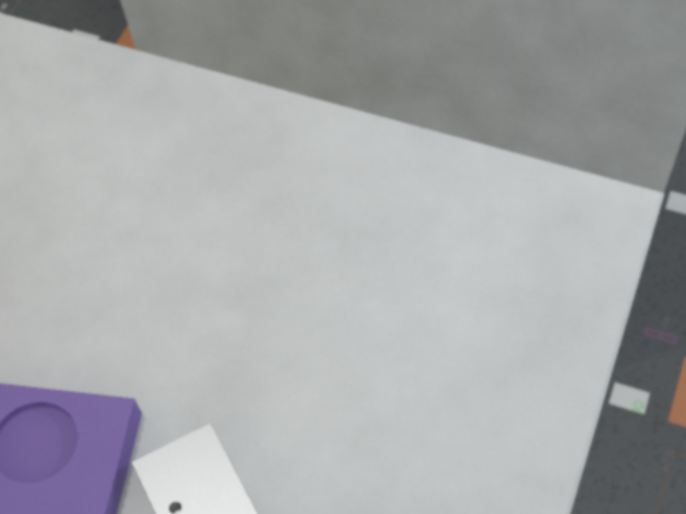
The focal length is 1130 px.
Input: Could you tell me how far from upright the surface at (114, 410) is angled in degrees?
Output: 90°
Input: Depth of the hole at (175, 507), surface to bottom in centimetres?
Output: 1 cm
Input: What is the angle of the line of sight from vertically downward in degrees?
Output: 32°
